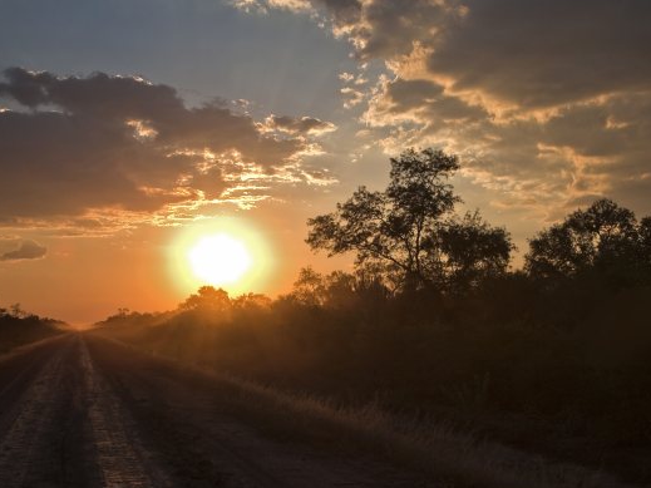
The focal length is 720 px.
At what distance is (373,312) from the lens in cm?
4177

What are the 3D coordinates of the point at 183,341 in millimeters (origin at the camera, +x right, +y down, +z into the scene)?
(-13314, 9302, 69450)

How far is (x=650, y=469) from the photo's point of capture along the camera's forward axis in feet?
45.4

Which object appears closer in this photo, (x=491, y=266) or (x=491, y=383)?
(x=491, y=383)

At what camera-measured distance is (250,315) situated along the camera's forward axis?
6089cm

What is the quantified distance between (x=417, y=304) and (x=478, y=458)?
1147 inches

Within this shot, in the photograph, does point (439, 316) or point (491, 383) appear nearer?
point (491, 383)

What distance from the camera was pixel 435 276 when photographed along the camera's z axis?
41843mm

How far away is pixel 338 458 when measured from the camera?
12729 mm

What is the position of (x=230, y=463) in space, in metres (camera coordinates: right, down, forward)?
(-1.54, 3.58, 11.79)

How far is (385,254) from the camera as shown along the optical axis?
1658 inches

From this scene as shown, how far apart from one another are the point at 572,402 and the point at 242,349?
33704 millimetres

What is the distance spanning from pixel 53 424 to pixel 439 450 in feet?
30.2

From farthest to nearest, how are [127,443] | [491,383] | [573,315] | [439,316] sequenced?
[439,316], [573,315], [491,383], [127,443]

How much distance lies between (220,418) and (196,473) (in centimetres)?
718

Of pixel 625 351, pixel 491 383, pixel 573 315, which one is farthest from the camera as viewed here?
pixel 573 315

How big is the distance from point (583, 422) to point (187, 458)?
10.7m

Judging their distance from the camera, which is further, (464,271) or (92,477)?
(464,271)

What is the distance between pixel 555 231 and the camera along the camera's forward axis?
172 ft

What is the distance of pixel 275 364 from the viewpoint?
3986 centimetres

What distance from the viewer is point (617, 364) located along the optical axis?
18405mm

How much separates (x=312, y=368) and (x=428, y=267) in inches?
389

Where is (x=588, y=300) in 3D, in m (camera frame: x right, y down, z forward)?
(11.01, 2.36, 29.23)
